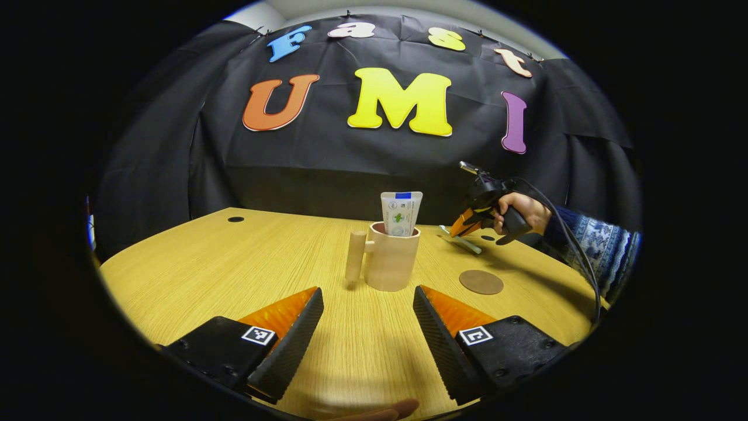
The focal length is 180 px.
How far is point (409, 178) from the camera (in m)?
0.53
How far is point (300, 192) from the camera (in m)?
0.53
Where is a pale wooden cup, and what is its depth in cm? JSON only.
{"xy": [391, 259], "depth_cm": 22.7}
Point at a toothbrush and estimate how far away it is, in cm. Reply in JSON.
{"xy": [466, 243], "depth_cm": 42.7}
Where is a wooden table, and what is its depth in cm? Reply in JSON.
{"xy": [221, 263], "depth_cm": 21.0}
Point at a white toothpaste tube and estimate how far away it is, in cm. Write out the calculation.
Pixel: (401, 211)
Edges: (383, 214), (417, 214)
Size in the image = 417 − 383 = 34 px
Actual size ≈ 4.0 cm
Depth = focal length × actual size ÷ size in the image = 180 × 4.0 ÷ 34 = 21.2 cm
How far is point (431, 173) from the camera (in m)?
0.52
